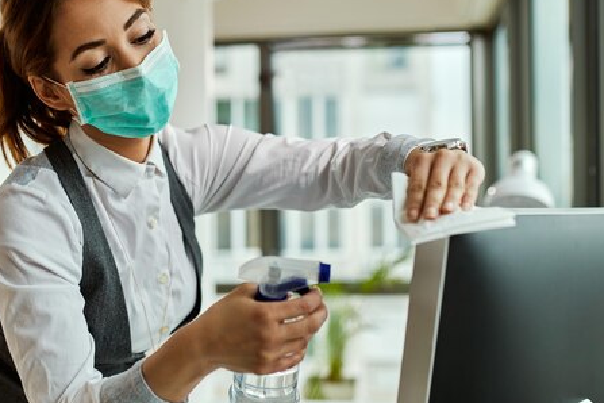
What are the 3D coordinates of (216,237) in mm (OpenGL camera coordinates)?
(-526, -221, -5249)

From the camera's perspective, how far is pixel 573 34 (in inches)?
93.2

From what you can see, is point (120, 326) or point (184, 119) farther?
point (184, 119)

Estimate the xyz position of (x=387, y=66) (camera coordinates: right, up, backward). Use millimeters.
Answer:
(517, 819, -5254)

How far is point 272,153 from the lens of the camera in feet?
4.33

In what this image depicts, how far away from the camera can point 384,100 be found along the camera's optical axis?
5324 millimetres

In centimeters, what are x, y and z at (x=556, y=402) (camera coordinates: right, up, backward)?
(25, -20, -86)

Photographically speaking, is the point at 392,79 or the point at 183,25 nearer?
the point at 183,25

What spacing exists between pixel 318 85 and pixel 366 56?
1.13 ft

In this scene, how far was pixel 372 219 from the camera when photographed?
535cm

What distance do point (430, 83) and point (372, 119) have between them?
41 centimetres

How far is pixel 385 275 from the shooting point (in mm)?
4418

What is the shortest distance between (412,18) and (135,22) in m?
4.01

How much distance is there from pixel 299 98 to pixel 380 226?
37.0 inches

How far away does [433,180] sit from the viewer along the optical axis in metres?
0.84

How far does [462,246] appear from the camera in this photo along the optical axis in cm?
72

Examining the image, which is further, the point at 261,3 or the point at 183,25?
the point at 261,3

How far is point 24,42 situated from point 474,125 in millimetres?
4185

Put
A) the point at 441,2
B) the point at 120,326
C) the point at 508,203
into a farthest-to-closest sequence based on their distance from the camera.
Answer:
the point at 441,2 > the point at 508,203 > the point at 120,326

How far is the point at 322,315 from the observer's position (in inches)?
30.6

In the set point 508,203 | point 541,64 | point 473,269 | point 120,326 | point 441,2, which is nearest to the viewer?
point 473,269

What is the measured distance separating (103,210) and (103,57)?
0.21m

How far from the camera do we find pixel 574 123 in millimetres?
2350
